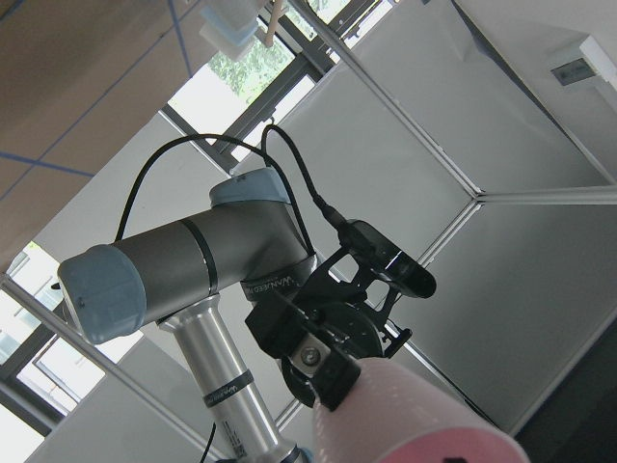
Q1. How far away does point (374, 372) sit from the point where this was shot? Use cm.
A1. ~14.4 centimeters

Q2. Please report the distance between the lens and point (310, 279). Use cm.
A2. ~36.3 centimeters

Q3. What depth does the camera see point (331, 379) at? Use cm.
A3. ~15.2 centimeters

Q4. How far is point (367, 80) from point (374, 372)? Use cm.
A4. ~120.5 centimeters

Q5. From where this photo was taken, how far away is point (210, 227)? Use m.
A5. ~0.405 meters

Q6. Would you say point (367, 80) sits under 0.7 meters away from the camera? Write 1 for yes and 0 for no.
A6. 0

